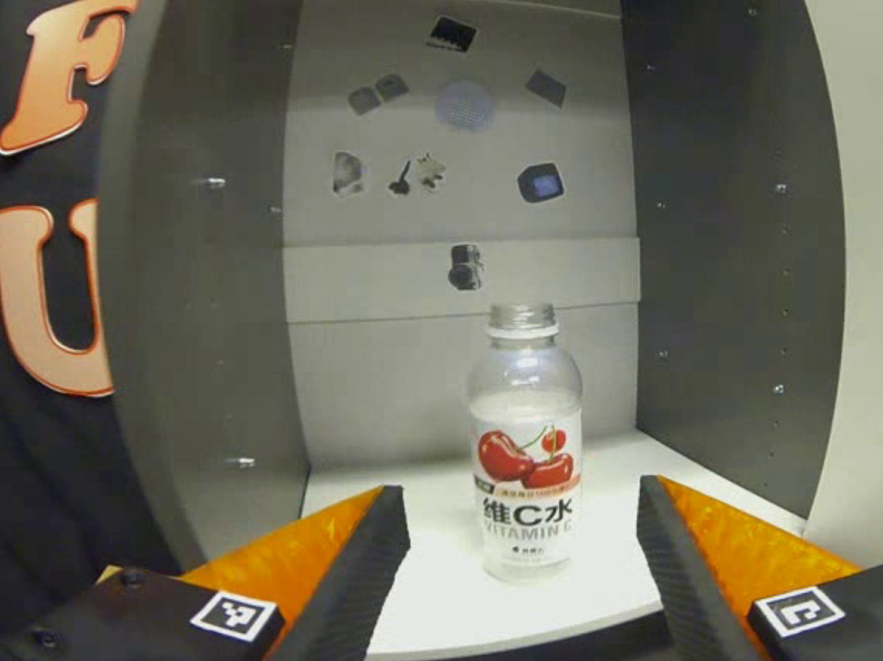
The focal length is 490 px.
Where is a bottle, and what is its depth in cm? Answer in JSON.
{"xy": [524, 441], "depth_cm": 23.9}
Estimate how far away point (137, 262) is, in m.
0.130
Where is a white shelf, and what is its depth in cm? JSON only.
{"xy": [459, 616], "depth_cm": 22.0}
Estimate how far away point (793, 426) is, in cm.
30.2
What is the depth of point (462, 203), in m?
0.465
